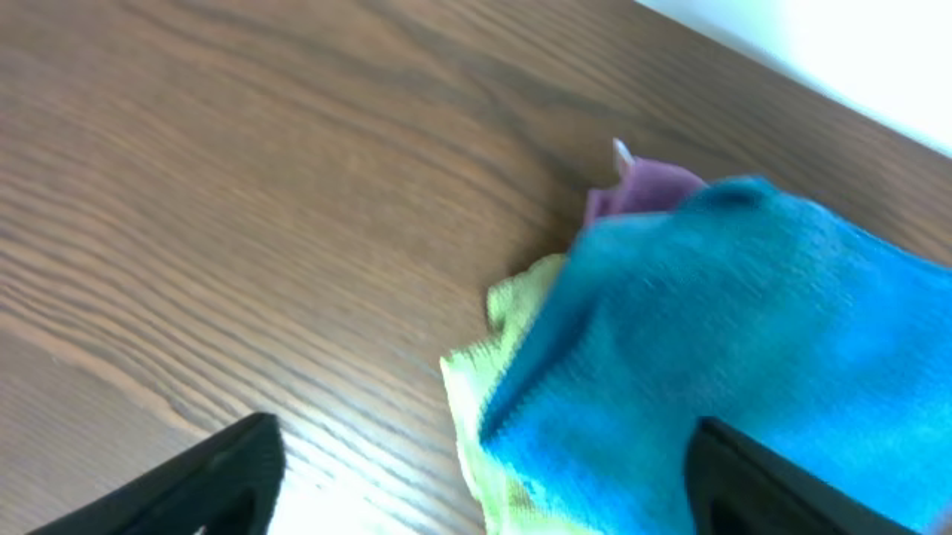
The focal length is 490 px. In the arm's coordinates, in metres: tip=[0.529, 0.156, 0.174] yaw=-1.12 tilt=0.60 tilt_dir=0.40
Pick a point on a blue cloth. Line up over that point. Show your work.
Blue cloth: pixel (735, 311)
Where the gripper would land: (467, 384)
Gap right in the picture ≈ 0.088 m
Gap up in the picture ≈ 0.030 m
Picture right, in the arm's axes = (cos(yaw), sin(yaw)) = (cos(-1.12), sin(-1.12)) = (0.436, -0.900)
Picture up, in the arm's axes = (-sin(yaw), cos(yaw)) = (0.900, 0.436)
Move = gap right × picture right + gap up × picture up = 0.088 × (0.436, -0.900) + 0.030 × (0.900, 0.436) = (0.065, -0.066) m
New position = tip + move = (0.529, 0.156) + (0.065, -0.066) = (0.594, 0.090) m
Distance to move = √(0.065² + (-0.066)²) = 0.093 m
Lined up before moving (within 0.02 m)? 0.093 ≥ 0.02, so no
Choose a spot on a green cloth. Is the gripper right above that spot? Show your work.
Green cloth: pixel (473, 366)
Where the gripper would land: (467, 384)
Gap right in the picture ≈ 0.003 m
Gap up in the picture ≈ 0.009 m
Picture right, in the arm's axes = (cos(yaw), sin(yaw)) = (cos(-1.12), sin(-1.12)) = (0.436, -0.900)
Picture up, in the arm's axes = (-sin(yaw), cos(yaw)) = (0.900, 0.436)
Move = gap right × picture right + gap up × picture up = 0.003 × (0.436, -0.900) + 0.009 × (0.900, 0.436) = (0.009, 0.001) m
New position = tip + move = (0.529, 0.156) + (0.009, 0.001) = (0.538, 0.157) m
Distance to move = √(0.009² + 0.001²) = 0.009 m
Lined up (within 0.02 m)? 0.009 < 0.02, so yes
